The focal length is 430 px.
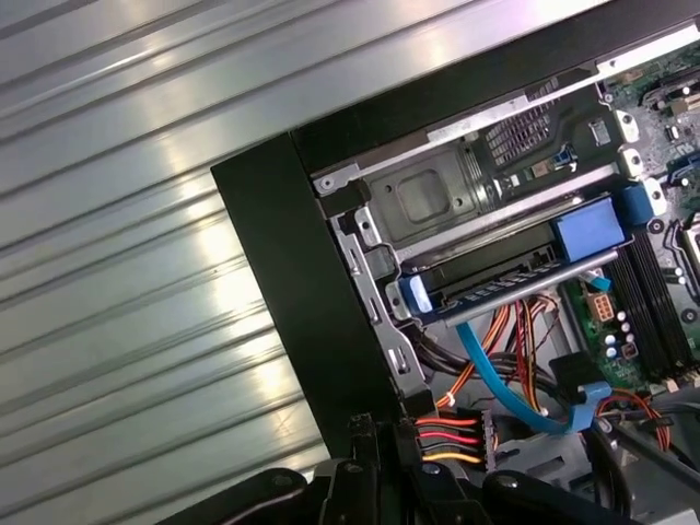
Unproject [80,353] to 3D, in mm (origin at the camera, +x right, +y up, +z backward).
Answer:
(-222, -71, -353)

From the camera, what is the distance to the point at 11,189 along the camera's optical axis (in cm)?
34.8

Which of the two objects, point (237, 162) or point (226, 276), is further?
point (226, 276)

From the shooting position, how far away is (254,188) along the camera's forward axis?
0.17 meters

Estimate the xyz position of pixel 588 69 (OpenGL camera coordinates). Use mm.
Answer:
(100, 83, -179)

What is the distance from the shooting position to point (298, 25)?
0.34m

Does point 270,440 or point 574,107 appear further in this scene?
point 270,440

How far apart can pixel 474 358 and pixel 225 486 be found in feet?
0.80

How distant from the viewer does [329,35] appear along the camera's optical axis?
346 millimetres

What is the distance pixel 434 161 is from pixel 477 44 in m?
0.10

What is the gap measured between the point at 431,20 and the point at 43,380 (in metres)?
0.43

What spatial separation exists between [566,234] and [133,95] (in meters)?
0.34

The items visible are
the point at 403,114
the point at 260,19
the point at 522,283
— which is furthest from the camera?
the point at 260,19

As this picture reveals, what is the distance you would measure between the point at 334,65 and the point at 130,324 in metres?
0.27

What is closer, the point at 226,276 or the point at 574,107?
the point at 574,107

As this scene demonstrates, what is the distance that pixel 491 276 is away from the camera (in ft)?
0.65

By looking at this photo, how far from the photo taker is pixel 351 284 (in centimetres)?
17.9

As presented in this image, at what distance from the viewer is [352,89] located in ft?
1.14

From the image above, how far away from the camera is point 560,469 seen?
29.7 cm

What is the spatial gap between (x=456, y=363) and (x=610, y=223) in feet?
0.42

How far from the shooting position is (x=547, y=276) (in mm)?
202

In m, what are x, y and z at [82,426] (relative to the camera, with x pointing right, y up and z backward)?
(-0.221, -0.131, -0.354)

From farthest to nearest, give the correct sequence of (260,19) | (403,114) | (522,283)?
(260,19) → (522,283) → (403,114)
